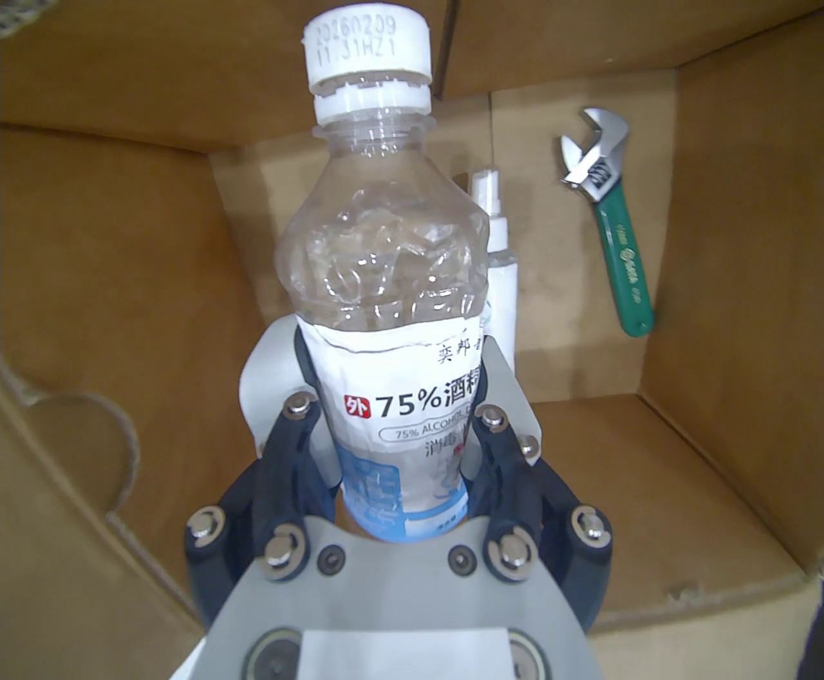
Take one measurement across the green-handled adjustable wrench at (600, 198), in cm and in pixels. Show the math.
Real size ≈ 13.0 cm
Edge pixels: (589, 108), (616, 311)
Size in pixels = √((616 − 589)² + (311 − 108)²) = 205 px
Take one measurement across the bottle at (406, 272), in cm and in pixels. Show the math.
Real size ≈ 5.7 cm
Edge pixels: (277, 269), (485, 275)
Size in pixels = √((485 − 277)² + (275 − 269)²) = 208 px
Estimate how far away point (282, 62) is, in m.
0.097
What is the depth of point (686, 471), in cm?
17.6
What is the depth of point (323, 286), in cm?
7.6
